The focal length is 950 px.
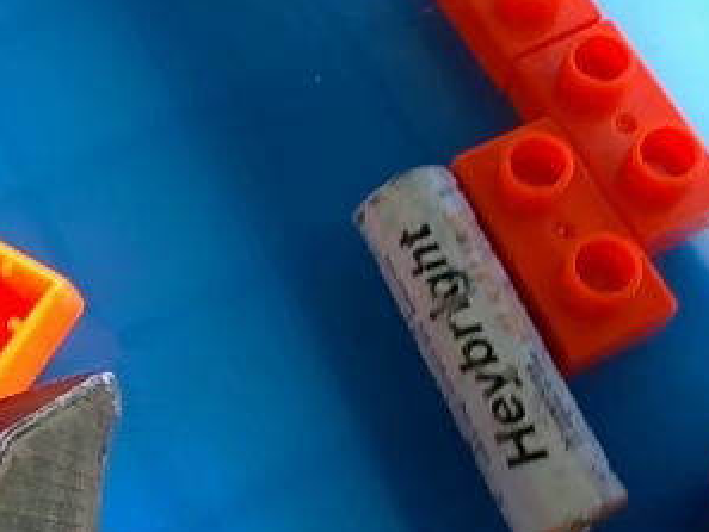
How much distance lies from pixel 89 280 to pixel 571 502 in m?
0.067

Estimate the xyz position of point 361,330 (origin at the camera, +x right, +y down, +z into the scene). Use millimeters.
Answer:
(1, 9, 124)

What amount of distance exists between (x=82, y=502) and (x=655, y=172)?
77mm

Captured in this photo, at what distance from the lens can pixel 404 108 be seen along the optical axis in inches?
5.44

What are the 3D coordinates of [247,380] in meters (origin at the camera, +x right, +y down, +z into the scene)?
(-0.014, 0.015, 0.120)

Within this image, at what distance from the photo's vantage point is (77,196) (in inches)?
5.14

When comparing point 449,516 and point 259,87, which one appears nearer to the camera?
point 449,516

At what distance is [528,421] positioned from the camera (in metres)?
0.107

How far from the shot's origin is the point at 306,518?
112 mm

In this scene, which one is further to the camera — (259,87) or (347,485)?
(259,87)

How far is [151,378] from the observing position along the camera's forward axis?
11.9 cm

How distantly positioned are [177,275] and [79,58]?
0.040 meters

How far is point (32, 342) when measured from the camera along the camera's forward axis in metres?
0.113

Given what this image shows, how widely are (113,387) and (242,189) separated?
0.036 metres

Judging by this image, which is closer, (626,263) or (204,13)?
(626,263)

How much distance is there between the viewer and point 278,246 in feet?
0.422

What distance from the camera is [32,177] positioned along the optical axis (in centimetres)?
13.2

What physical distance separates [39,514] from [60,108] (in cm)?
7.6

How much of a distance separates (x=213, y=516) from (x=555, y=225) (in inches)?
2.17

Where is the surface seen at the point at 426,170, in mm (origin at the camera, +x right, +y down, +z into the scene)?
(9, -12, 121)

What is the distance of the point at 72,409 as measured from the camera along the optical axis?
0.089 m
